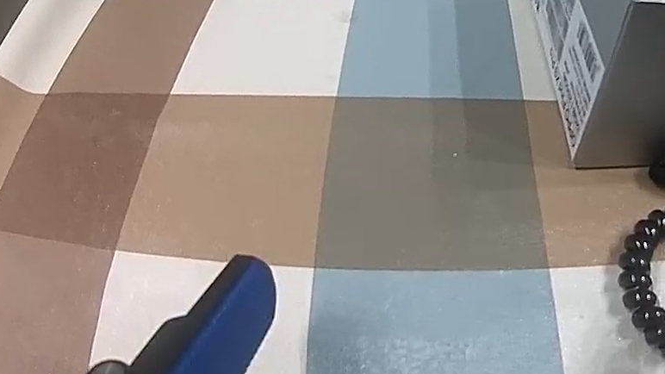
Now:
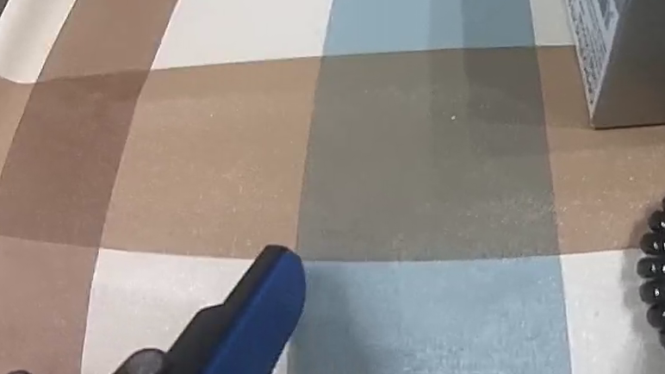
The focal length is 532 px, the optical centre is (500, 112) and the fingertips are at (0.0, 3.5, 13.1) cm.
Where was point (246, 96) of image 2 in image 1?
[264, 126]
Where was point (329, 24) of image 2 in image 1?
[342, 70]
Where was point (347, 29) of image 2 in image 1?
[356, 75]
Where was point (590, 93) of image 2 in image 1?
[572, 138]
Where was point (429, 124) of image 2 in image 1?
[431, 161]
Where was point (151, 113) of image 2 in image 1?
[170, 133]
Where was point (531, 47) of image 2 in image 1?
[520, 101]
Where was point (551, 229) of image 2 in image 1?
[540, 248]
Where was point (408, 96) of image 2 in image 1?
[412, 136]
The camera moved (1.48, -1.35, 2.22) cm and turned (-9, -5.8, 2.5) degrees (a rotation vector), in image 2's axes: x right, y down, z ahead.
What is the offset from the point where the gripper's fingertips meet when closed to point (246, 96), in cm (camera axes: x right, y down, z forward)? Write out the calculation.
Match in image 1: (264, 126)
Lens distortion: large, but it mostly cancels out here
Without the rotation = (264, 126) rotated by (9, 5.8, -2.5) degrees = (324, 52)
Parallax in x = 324 - 246 = 78 px
Pixels from centre = 324 - 500 = -176 px
Depth = (focal length * move right - pixels from centre * move ahead) / parallax = (532 * 1.48 - (-176) * 2.22) / 78 = (787.36 - (-390.72)) / 78 = 1178.08 / 78 = 15.1 cm
Right of the camera: about -7.9 cm
Down from the camera: about -0.5 cm
From the fingertips = (right, down, depth) - fingertips = (-7.9, -0.5, 15.1) - (0.0, 3.5, 13.1) = (-7.9, -4.0, 2.0) cm
Between the fingers? no
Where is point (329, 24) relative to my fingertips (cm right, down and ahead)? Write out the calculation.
Match in image 1: (342, 70)
Lens distortion: small
Without the rotation = (342, 70) rotated by (9, 5.8, -2.5) degrees = (393, -8)
Parallax in x = 393 - 329 = 64 px
Pixels from centre = 393 - 500 = -107 px
Depth = (focal length * move right - pixels from centre * move ahead) / parallax = (532 * 1.48 - (-107) * 2.22) / 64 = (787.36 - (-237.54)) / 64 = 1024.9 / 64 = 16.0 cm
Right of the camera: about -5.4 cm
Down from the camera: about -2.8 cm
From the fingertips = (right, down, depth) - fingertips = (-5.4, -2.8, 16.0) - (0.0, 3.5, 13.1) = (-5.4, -6.3, 2.9) cm
Between the fingers? no
